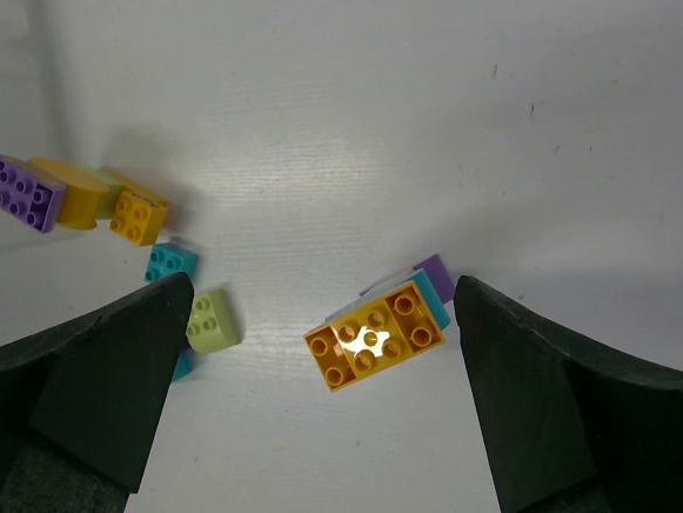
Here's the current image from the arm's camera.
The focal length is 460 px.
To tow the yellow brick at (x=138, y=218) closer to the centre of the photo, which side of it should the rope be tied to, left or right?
right
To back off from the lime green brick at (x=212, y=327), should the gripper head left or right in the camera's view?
right
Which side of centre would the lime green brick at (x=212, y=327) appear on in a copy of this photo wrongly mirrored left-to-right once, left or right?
right
